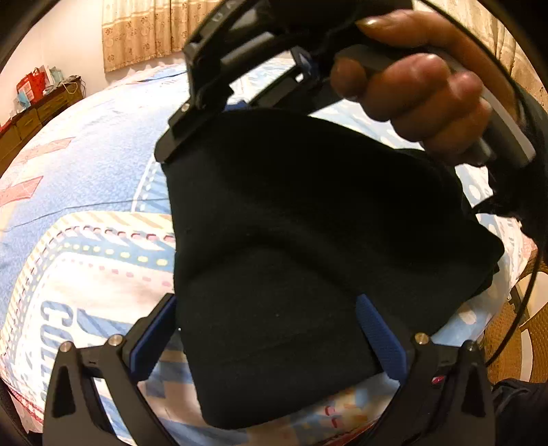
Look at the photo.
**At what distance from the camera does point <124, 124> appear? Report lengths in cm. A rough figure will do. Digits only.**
24

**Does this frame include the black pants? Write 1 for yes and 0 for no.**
1

